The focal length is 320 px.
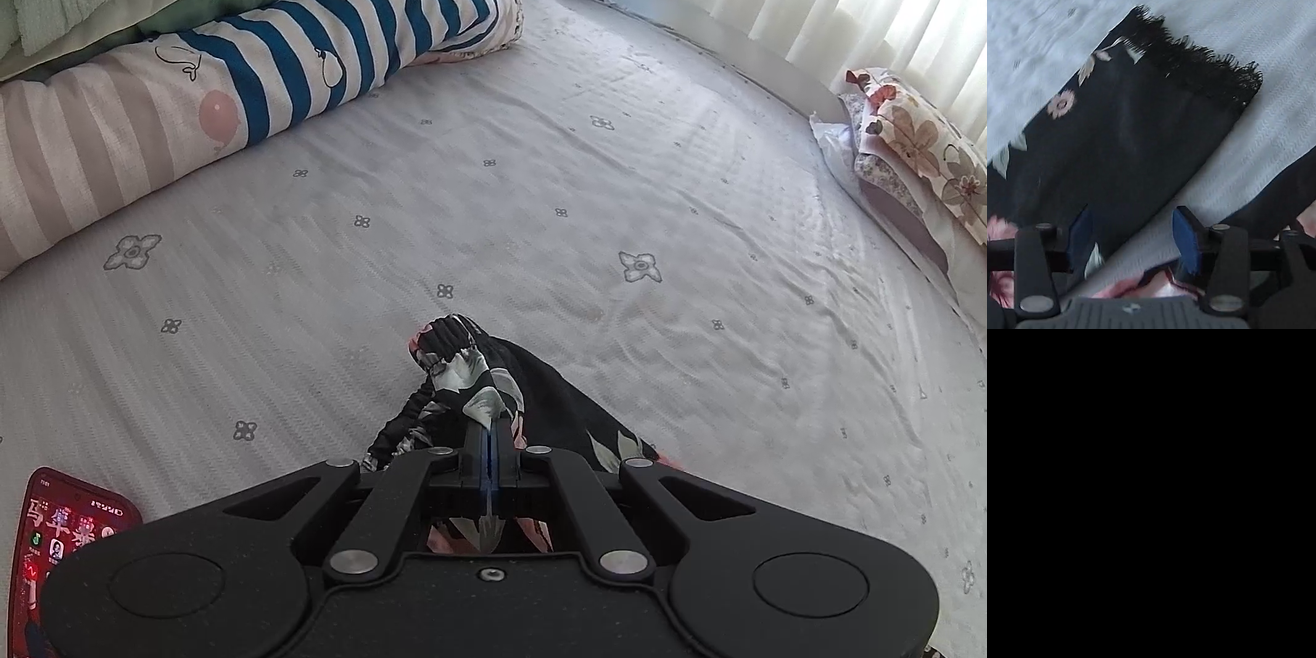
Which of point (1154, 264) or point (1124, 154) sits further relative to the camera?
point (1124, 154)

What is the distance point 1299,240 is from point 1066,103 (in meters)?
0.196

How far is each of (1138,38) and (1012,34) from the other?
21.3 cm

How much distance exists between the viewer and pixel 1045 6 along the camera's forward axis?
34.9 cm

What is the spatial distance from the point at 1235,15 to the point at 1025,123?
185 millimetres

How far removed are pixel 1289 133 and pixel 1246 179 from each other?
0.033m

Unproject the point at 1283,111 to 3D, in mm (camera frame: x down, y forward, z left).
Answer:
(-27, 164, -71)

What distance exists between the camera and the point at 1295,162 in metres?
0.142

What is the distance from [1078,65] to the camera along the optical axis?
0.257 meters

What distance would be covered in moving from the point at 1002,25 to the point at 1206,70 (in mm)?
334

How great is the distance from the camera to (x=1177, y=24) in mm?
229

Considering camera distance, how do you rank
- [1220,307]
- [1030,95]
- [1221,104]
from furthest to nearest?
[1030,95] > [1221,104] > [1220,307]

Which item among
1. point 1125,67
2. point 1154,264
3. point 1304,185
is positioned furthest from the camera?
point 1125,67

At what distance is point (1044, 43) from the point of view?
0.304 m

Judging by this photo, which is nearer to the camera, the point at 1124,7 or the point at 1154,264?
the point at 1154,264

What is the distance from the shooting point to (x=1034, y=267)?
2.83 inches

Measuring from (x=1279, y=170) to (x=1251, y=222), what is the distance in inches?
1.24

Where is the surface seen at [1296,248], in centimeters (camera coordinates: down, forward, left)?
(2.4, 8.1, -3.9)

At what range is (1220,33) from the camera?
0.678 feet

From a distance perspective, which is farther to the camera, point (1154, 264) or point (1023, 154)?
point (1023, 154)

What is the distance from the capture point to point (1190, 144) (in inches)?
7.00

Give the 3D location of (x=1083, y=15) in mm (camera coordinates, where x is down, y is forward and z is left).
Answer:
(-148, 296, 68)

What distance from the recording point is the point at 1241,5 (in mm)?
210
